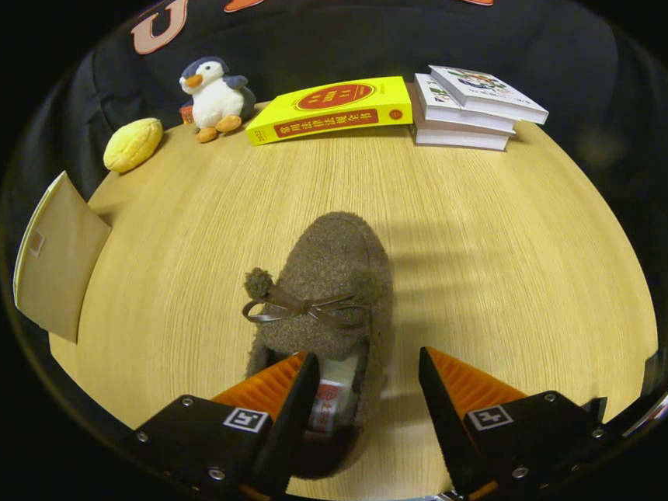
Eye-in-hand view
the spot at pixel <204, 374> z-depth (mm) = 198
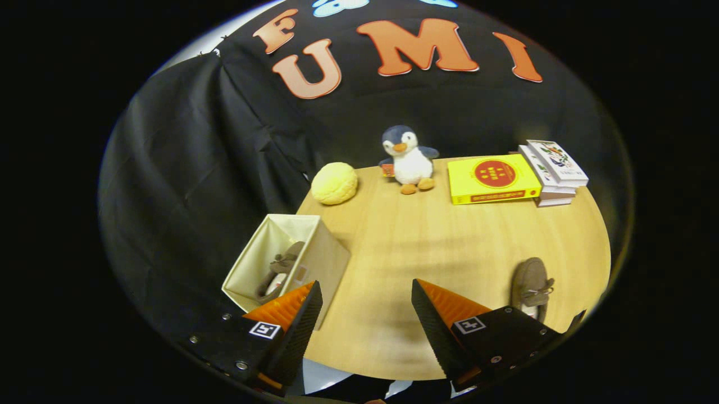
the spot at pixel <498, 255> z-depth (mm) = 320
